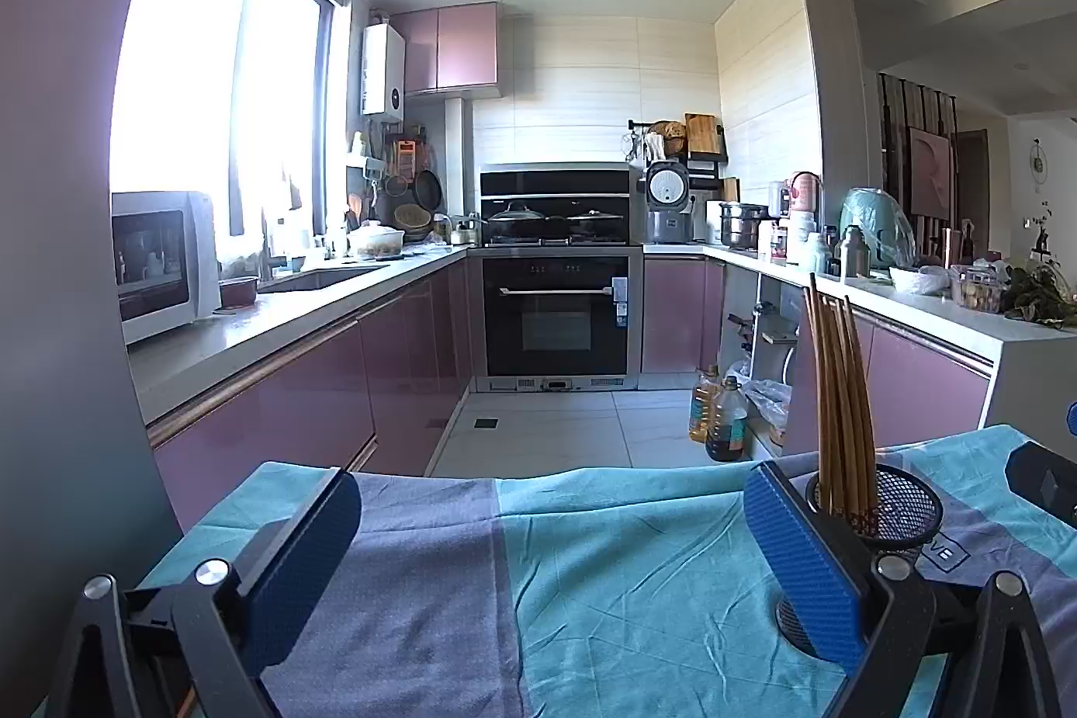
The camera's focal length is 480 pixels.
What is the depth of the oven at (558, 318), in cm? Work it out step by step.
Actual span ≈ 83.0 cm
Edges: (479, 319), (640, 317)
Apparent span = √((640 − 479)² + (319 − 317)²) = 161 px
Distance from the camera = focal length × actual span ÷ apparent span = 480 × 83.0 ÷ 161 = 247.5 cm
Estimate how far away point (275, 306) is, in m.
0.89
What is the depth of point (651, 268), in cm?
238.7
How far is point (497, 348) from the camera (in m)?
2.50
